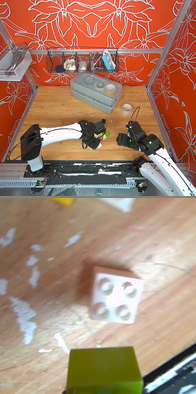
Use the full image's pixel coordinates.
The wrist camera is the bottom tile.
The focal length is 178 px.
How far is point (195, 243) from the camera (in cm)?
13.7
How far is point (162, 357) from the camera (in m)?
0.171
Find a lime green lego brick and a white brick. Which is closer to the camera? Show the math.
Lime green lego brick: at (104, 377), depth ≈ 7.6 cm
White brick: at (116, 296), depth ≈ 11.9 cm
Depths: 7.6 < 11.9
Answer: lime green lego brick
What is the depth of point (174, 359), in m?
0.180
